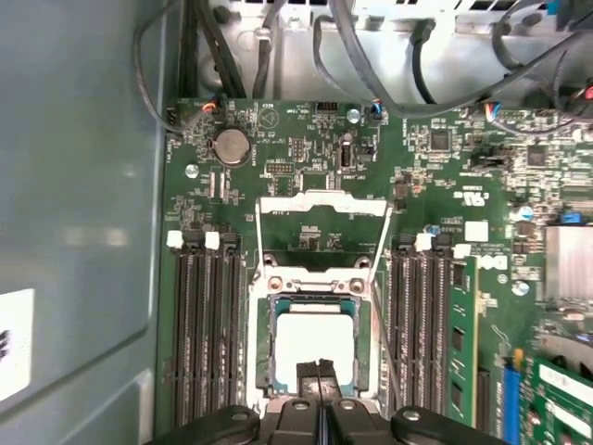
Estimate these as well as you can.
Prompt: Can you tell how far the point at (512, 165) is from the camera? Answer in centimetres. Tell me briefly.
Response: The depth of the point at (512, 165) is 21.6 cm.

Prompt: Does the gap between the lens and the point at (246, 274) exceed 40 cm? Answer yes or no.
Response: no

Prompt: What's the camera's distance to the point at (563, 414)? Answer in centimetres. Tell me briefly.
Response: The depth of the point at (563, 414) is 16.9 cm.

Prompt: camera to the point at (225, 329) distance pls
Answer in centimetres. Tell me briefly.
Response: The point at (225, 329) is at a depth of 21.0 cm.

